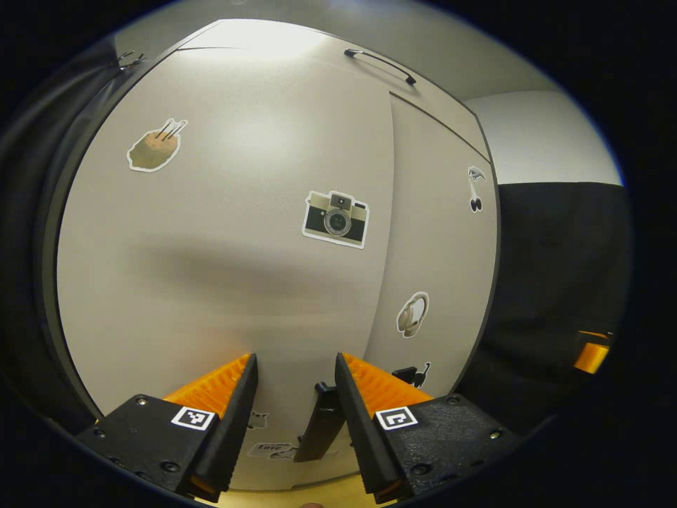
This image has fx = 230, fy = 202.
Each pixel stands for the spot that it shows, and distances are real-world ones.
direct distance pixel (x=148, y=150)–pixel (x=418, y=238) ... 25.6 cm.
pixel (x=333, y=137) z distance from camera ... 16.1 cm.
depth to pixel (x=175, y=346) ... 11.0 cm.
